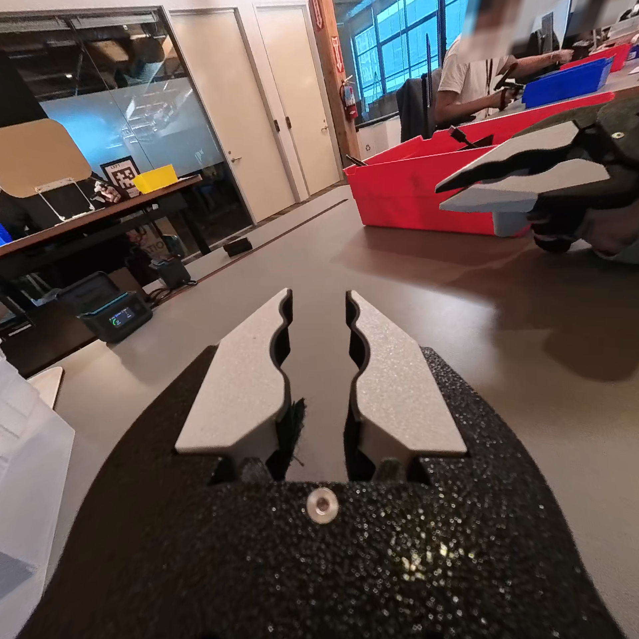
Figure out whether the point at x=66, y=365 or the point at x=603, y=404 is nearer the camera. the point at x=603, y=404
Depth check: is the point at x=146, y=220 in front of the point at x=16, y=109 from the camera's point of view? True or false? false
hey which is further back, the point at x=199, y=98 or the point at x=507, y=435 the point at x=199, y=98
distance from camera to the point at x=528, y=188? 193 millimetres
